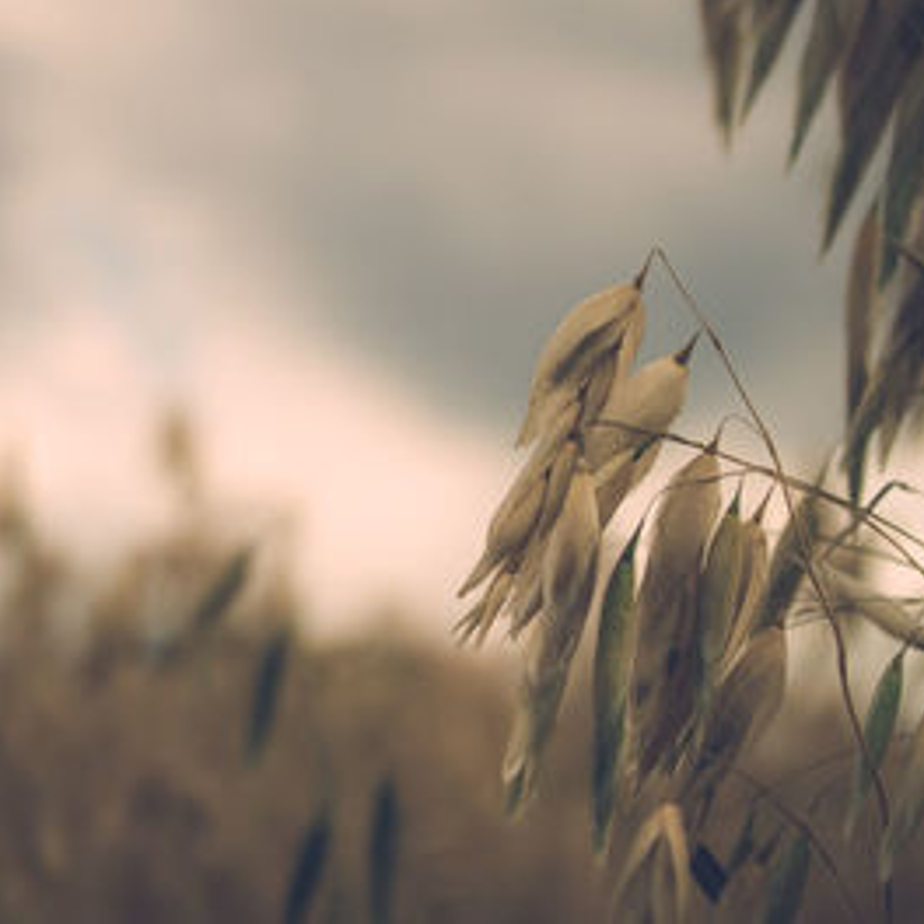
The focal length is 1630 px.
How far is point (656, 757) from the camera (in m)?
0.123
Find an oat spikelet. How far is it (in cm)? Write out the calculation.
Position in the image: (673, 607)
Edges: (652, 764), (701, 453)
Apparent span = √((701 - 652)² + (764 - 453)²) = 315 px
Real span ≈ 2.4 cm
Depth = focal length · real span / apparent span = 1630 · 2.4 / 315 = 12.4 cm
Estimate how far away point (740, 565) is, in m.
0.119
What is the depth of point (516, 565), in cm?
12.1
